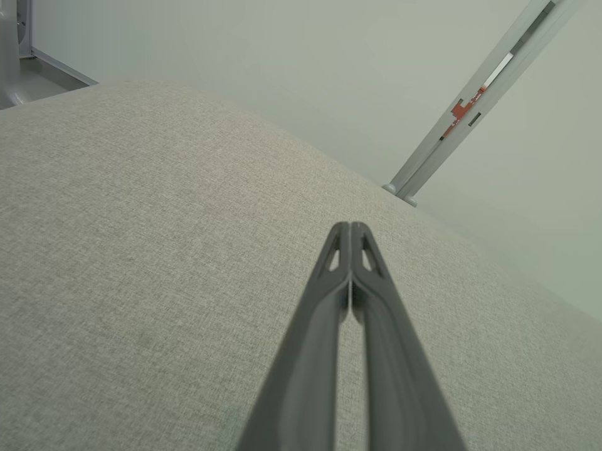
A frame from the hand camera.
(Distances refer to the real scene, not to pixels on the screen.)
straight-line distance pixel column 463, row 57 to pixel column 362, row 129	25.8 centimeters
closest between pixel column 21, row 243 and pixel column 303, row 77	pixel column 21, row 243
pixel column 278, row 41 depth (from camera)	65.5 centimeters
viewer distance to pixel column 483, row 89	61.0 centimeters
farther target (pixel column 463, row 57, pixel column 362, row 129)	pixel column 362, row 129
pixel column 439, row 42 range from camera	57.9 centimeters
distance between pixel column 21, row 243 and pixel column 303, row 77	62.9 centimeters
